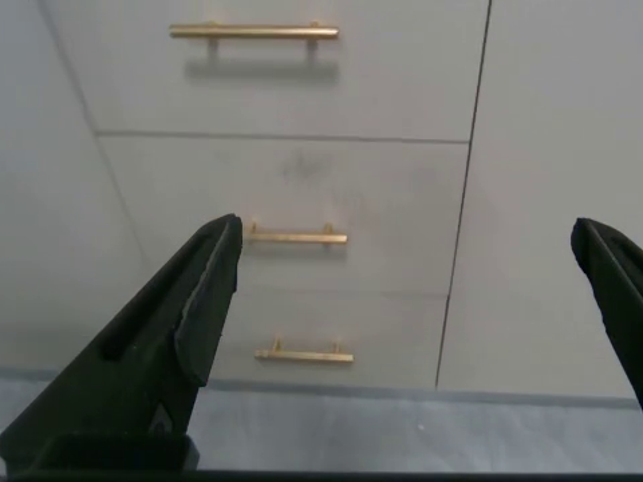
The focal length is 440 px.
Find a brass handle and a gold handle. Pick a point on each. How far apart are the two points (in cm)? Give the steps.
Brass handle: pixel (212, 31), depth ≈ 37.8 cm
Gold handle: pixel (331, 356), depth ≈ 70.1 cm
Gap in the image plane ≈ 37.4 cm
Depth gap = 70.1 − 37.8 = 32.3 cm
Straight-line distance = √(gap in the image plane² + depth gap²) = √(37.4² + 32.3²) = 49.4 cm
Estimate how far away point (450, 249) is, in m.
0.565
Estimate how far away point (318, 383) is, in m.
0.791
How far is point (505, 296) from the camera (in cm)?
62.2
